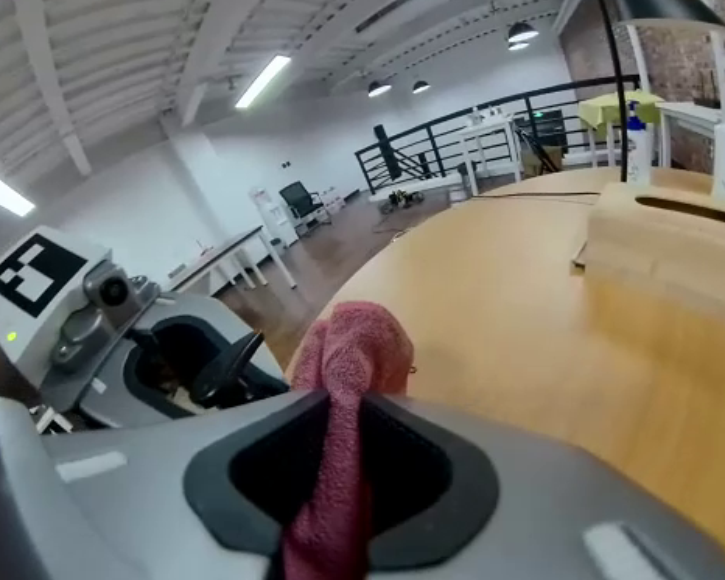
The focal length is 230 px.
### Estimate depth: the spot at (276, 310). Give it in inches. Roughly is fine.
83

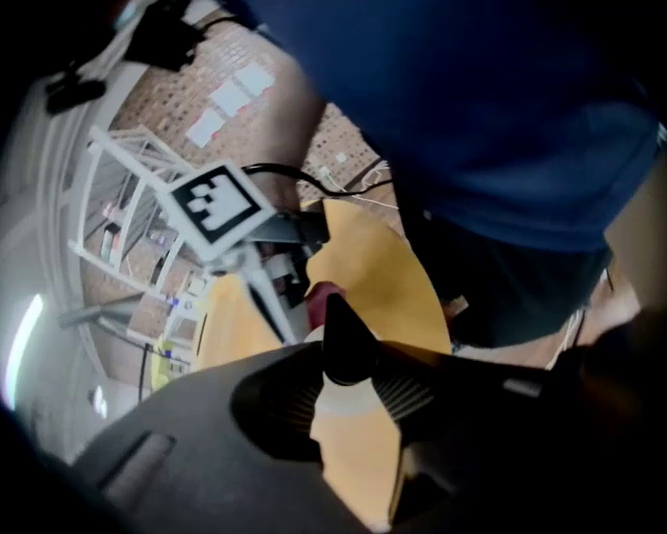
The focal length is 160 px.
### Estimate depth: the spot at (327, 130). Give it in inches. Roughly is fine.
54

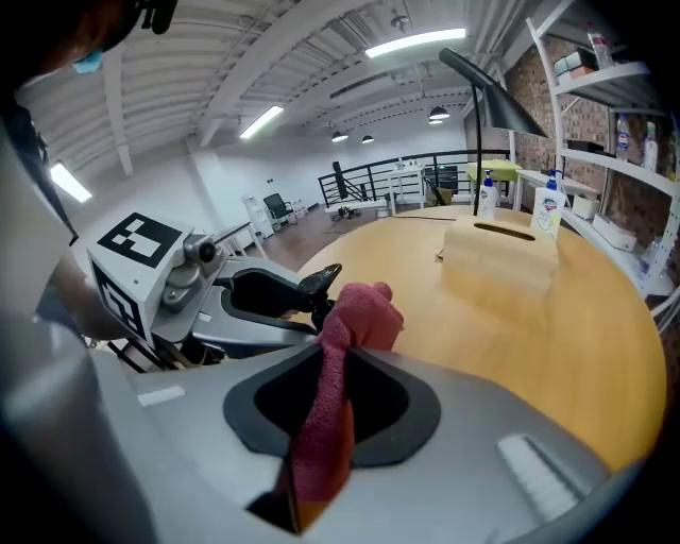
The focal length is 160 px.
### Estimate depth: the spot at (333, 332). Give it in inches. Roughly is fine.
4

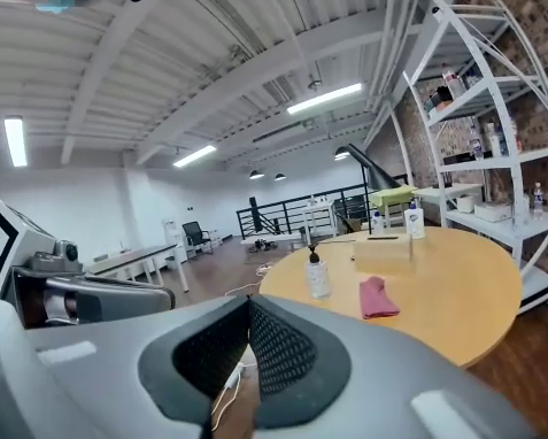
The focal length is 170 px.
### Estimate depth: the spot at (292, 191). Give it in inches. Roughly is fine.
188

